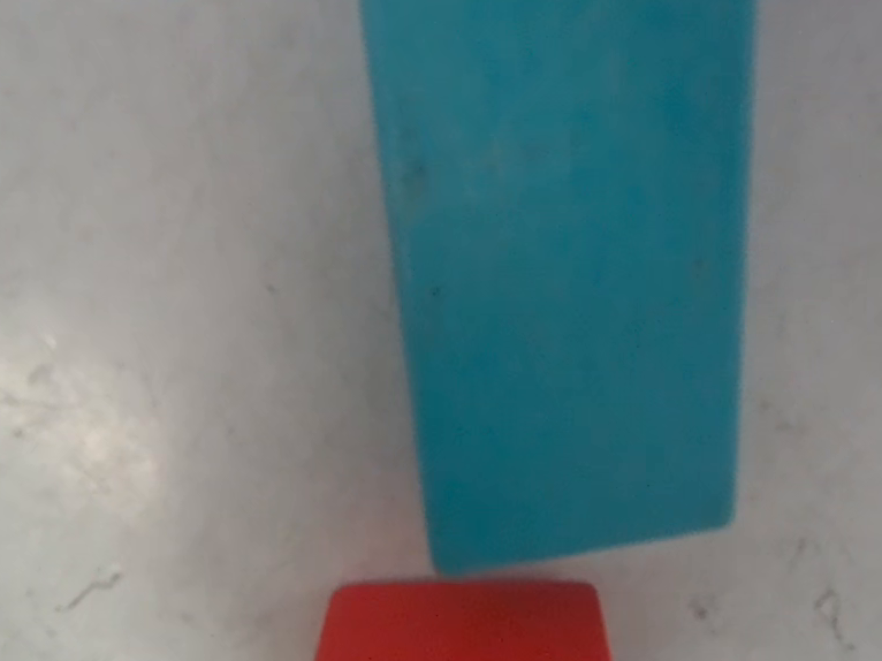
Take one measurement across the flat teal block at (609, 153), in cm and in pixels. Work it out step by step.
True span ≈ 3.2 cm
Endpoints: (382, 178), (750, 139)
Span in the image = √((750 - 382)² + (178 - 139)²) = 370 px
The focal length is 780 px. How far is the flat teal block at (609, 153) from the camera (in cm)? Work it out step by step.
Distance = focal length × true span / span in the image = 780 × 3.2 / 370 = 6.7 cm
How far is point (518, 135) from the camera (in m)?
0.07
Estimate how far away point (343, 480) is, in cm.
9.5
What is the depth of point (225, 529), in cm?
9.4
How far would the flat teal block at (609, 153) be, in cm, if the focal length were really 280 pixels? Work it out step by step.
Distance = focal length × true span / span in the image = 280 × 3.2 / 370 = 2.4 cm
